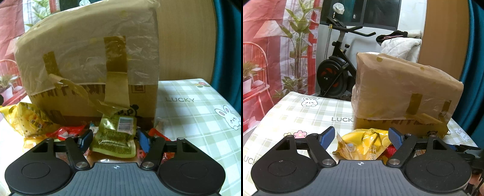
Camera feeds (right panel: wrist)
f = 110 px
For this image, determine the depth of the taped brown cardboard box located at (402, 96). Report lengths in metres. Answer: About 0.219 m.
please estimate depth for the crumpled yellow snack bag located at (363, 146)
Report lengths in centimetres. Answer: About 18.2 cm.
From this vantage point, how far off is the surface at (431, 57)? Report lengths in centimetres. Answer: About 54.0 cm.
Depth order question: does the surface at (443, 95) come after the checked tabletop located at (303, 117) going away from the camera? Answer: Nope.
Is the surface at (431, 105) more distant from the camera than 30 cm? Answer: Nope.
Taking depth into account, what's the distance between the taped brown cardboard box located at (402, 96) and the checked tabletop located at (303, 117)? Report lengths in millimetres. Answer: About 320 mm.
